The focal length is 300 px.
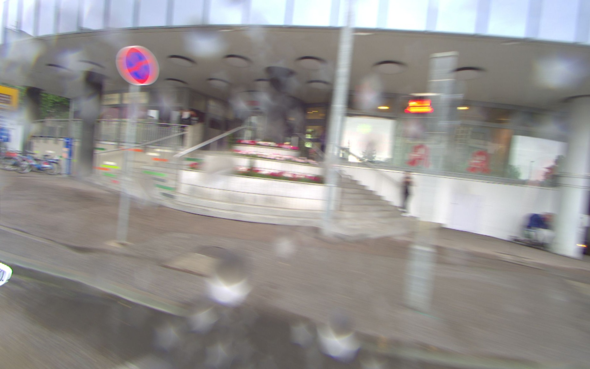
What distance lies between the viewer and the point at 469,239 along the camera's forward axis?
10465 millimetres

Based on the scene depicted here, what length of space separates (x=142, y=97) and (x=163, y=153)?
860 cm

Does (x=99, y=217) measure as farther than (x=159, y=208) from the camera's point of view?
No

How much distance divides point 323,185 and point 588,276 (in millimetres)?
7043

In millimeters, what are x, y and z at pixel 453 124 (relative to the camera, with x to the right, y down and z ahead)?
(1889, -796, 3646)

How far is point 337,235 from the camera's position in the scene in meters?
7.59

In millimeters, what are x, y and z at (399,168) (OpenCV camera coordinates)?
(4301, -993, 12682)

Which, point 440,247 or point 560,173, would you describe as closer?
point 440,247

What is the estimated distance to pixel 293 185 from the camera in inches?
334

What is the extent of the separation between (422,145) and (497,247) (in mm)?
7554

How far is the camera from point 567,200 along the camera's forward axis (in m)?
10.8

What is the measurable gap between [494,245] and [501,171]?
4.24m

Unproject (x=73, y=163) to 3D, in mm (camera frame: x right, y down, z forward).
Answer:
(-11591, -1469, 15797)

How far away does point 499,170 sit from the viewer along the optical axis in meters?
12.6

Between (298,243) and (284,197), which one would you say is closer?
(298,243)

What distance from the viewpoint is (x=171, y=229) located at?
6.53 m

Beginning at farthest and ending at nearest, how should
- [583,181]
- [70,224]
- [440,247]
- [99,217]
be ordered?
[583,181], [440,247], [99,217], [70,224]

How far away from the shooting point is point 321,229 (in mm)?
7930

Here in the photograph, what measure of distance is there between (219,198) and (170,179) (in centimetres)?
320

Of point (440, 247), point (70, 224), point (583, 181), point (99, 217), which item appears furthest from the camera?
point (583, 181)

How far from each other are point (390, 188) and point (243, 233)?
26.1 feet

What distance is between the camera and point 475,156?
1259 cm

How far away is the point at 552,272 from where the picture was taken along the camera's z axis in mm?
7252
